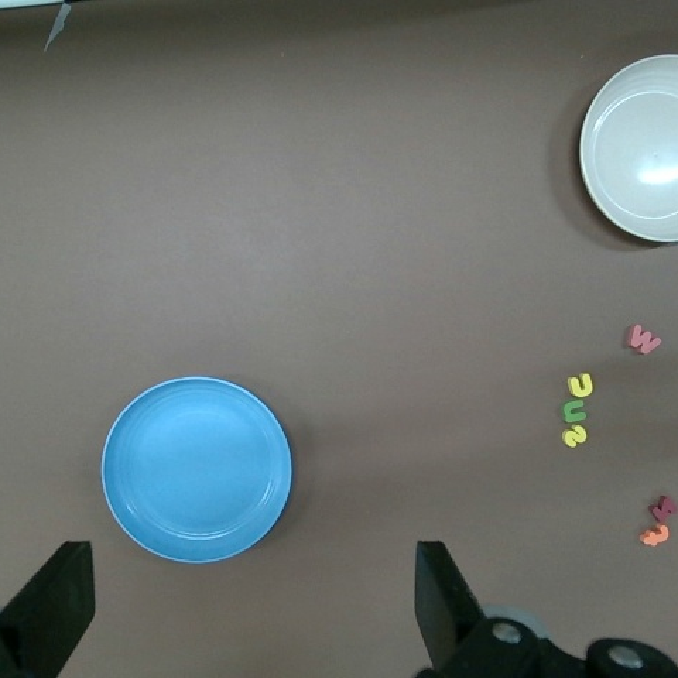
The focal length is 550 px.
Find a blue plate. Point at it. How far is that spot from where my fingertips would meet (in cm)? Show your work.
Where the fingertips would meet: pixel (256, 552), depth ≈ 16.4 cm
Blue plate: pixel (197, 472), depth ≈ 59.2 cm
Forward = object depth - fingertip depth = 59.2 - 16.4 = 42.8 cm
Right of the fingertips ≈ -9.1 cm
Down from the fingertips ≈ 7.5 cm
Straight-line distance = sqrt(forward^2 + right^2 + down^2) = sqrt(42.8^2 + (-9.1)^2 + 7.5^2) = 44.4 cm
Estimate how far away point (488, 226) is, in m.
0.599
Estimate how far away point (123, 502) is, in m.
0.583
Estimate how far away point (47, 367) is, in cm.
58.5
